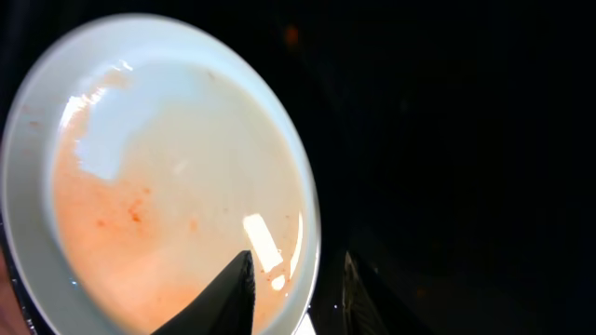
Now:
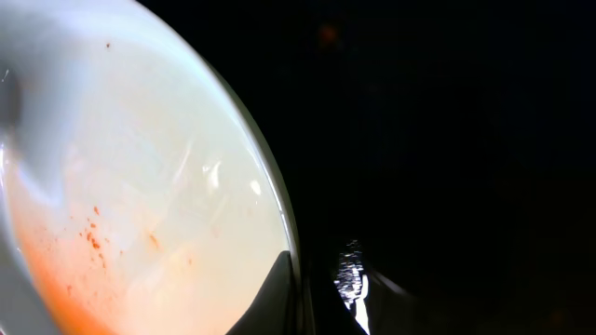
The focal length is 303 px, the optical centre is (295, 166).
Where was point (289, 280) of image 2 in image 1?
on the gripper
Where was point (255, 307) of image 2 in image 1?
on the gripper
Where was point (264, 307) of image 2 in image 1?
on the gripper
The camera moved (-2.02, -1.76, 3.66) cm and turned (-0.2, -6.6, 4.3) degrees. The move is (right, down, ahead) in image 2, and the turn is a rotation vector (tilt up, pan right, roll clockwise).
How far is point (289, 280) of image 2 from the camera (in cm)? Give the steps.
Match in image 1: it moves with the camera, so can't triangulate
Depth by eye: about 7.4 cm
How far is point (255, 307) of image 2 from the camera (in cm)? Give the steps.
Match in image 1: it moves with the camera, so can't triangulate
Depth by eye: about 6.1 cm
